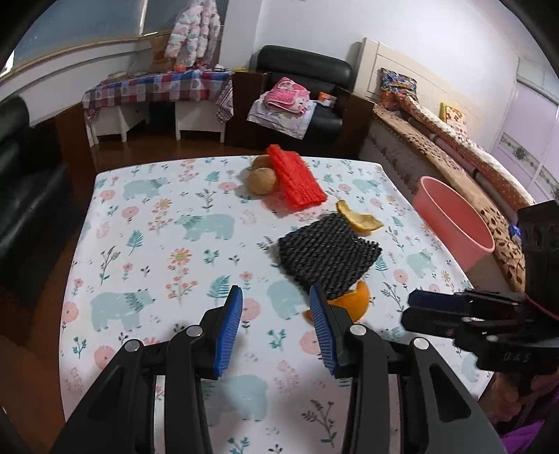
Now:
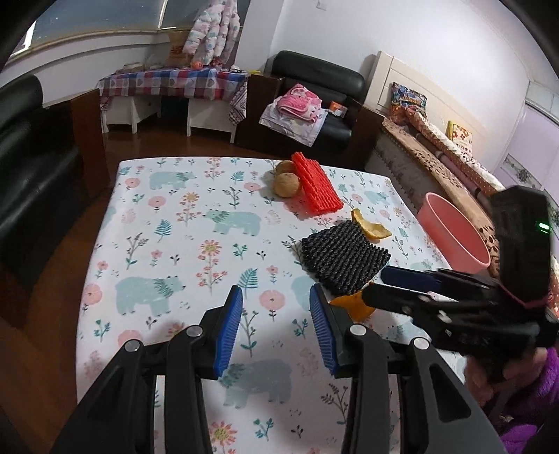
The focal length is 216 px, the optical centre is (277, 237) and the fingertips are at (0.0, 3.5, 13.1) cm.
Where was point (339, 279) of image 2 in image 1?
[321, 281]
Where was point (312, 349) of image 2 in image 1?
[290, 362]
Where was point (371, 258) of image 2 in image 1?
[360, 254]
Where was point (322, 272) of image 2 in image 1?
[302, 275]
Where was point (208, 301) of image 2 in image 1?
[178, 314]
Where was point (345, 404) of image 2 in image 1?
[330, 419]
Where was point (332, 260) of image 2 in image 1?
[314, 260]
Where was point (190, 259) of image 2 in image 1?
[160, 270]
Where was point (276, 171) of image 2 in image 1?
[253, 167]
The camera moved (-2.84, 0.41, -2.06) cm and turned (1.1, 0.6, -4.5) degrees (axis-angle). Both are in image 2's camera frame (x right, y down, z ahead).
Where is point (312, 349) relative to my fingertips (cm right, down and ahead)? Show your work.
Same point in image 1: (290, 362)
Lens distortion: too large to triangulate
Estimated depth ≈ 16.4 cm
Right of the camera ≈ 3.0 cm
Down from the camera ≈ 9.6 cm
Offset = (right, down, depth) − fingertips = (3.0, 9.6, 16.4) − (0.0, 3.5, 13.1) = (3.0, 6.1, 3.3) cm
Between the fingers? no
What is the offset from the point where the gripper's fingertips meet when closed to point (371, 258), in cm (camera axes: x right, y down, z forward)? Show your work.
Same point in image 1: (360, 254)
Lens distortion: too large to triangulate
Estimated depth ≈ 23.5 cm
Right of the camera ≈ 11.1 cm
Down from the camera ≈ 2.5 cm
Offset = (right, down, depth) − fingertips = (11.1, 2.5, 23.5) − (0.0, 3.5, 13.1) = (11.1, -1.0, 10.4) cm
Between the fingers? no
